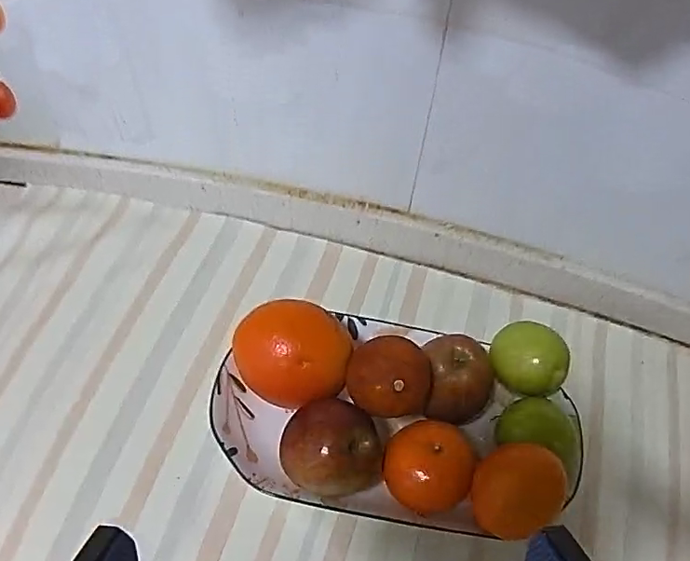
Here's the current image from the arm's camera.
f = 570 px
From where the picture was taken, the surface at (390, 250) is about 20.2 inches away.
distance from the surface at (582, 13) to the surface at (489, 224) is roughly 8.0 inches
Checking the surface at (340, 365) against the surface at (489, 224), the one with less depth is the surface at (340, 365).
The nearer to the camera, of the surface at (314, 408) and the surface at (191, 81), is the surface at (314, 408).
